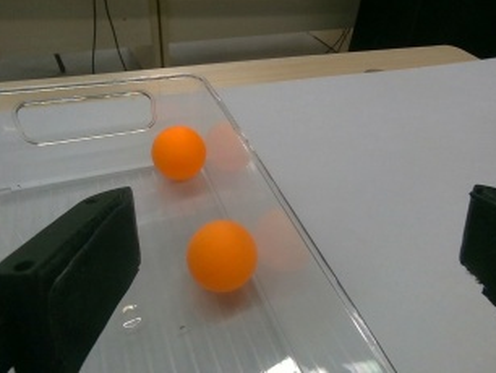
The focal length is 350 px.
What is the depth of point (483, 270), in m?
0.080
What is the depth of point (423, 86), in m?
0.463
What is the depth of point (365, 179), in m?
0.312
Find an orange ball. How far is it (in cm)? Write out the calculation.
Position in the image: (222, 247)
Edge pixels: (222, 221), (222, 291)
Size in the image = 291 - 221 = 70 px
True size ≈ 3.8 cm
Distance from the camera = focal length * true size / size in the image = 350 * 3.8 / 70 = 19.0 cm
